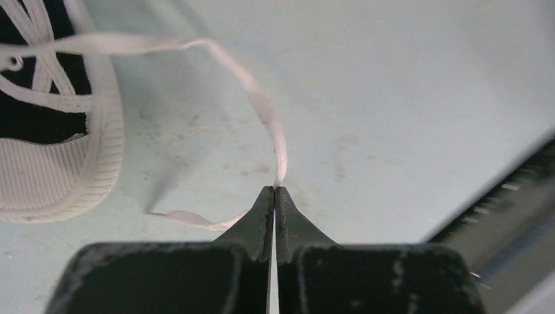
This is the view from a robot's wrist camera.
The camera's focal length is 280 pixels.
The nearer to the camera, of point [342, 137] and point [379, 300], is point [379, 300].
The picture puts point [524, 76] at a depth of 226 millimeters.
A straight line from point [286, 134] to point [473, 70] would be 154 millimeters long.
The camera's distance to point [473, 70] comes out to 216 millimeters.
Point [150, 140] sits 182 millimeters from the camera.
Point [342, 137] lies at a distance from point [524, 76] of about 162 millimeters.
